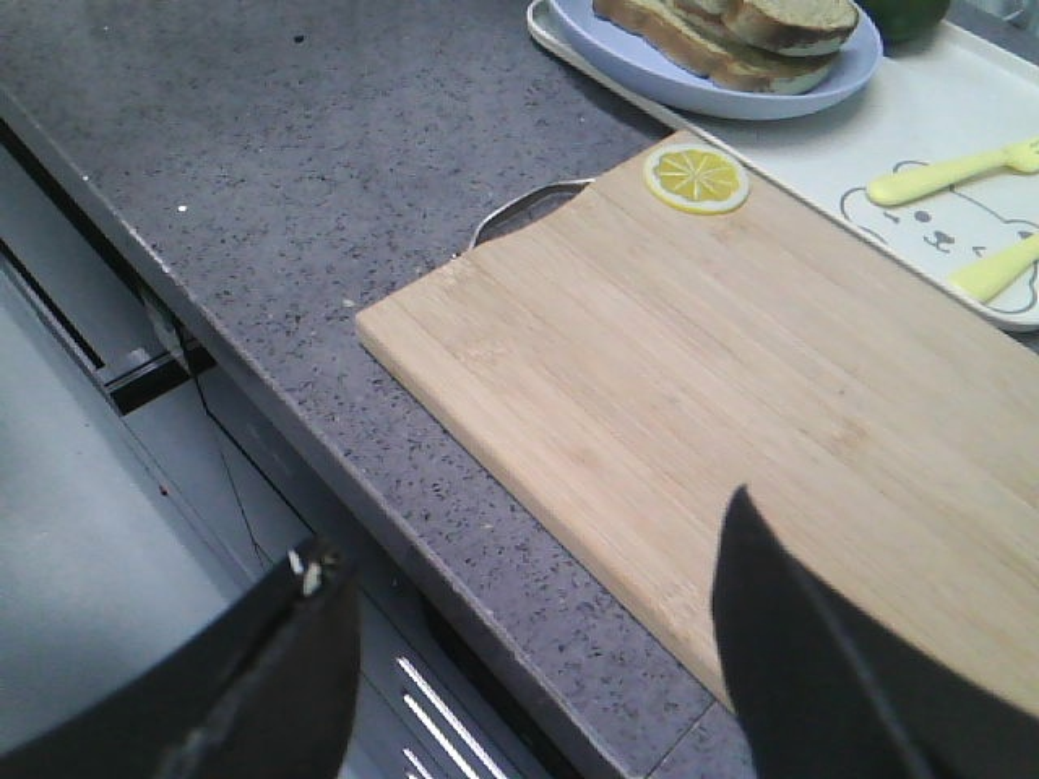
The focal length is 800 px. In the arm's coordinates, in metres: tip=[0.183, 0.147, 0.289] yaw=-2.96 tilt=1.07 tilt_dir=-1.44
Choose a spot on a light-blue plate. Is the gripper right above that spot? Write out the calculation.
Light-blue plate: pixel (643, 73)
Going straight down, the gripper lands: below the image
Gap right in the image ≈ 0.081 m
Gap up in the image ≈ 0.375 m
Image right, in the arm's axes = (cos(yaw), sin(yaw)) = (cos(-2.96), sin(-2.96)) = (-0.984, -0.181)
Image up, in the arm's axes = (-sin(yaw), cos(yaw)) = (0.181, -0.984)
Move = gap right × image right + gap up × image up = 0.081 × (-0.984, -0.181) + 0.375 × (0.181, -0.984) = (-0.012, -0.384) m
New position = tip + move = (0.183, 0.147) + (-0.012, -0.384) = (0.171, -0.237) m
Distance to move = √((-0.012)² + (-0.384)²) = 0.384 m
Lined up (within 0.02 m)? 0.384 ≥ 0.02, so no
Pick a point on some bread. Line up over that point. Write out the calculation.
Bread: pixel (796, 28)
Going straight down, the gripper lands: below the image
Gap right in the image ≈ 0.169 m
Gap up in the image ≈ 0.402 m
Image right, in the arm's axes = (cos(yaw), sin(yaw)) = (cos(-2.96), sin(-2.96)) = (-0.984, -0.181)
Image up, in the arm's axes = (-sin(yaw), cos(yaw)) = (0.181, -0.984)
Move = gap right × image right + gap up × image up = 0.169 × (-0.984, -0.181) + 0.402 × (0.181, -0.984) = (-0.094, -0.426) m
New position = tip + move = (0.183, 0.147) + (-0.094, -0.426) = (0.089, -0.279) m
Distance to move = √((-0.094)² + (-0.426)²) = 0.436 m
Lined up before the move (within 0.02 m)? 0.436 ≥ 0.02, so no
